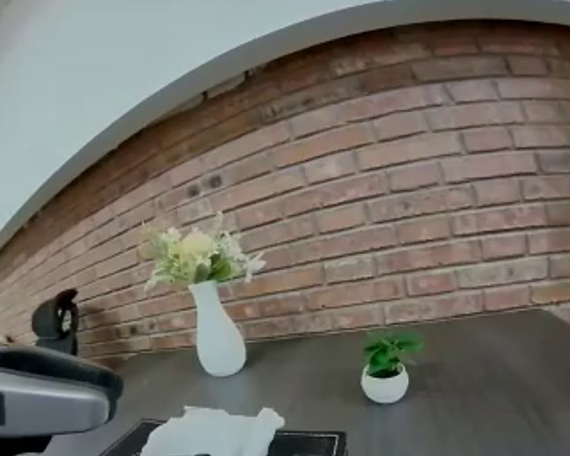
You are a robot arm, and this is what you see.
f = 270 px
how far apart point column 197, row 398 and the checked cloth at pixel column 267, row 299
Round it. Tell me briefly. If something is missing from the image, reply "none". none
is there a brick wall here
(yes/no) yes
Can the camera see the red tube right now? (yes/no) no
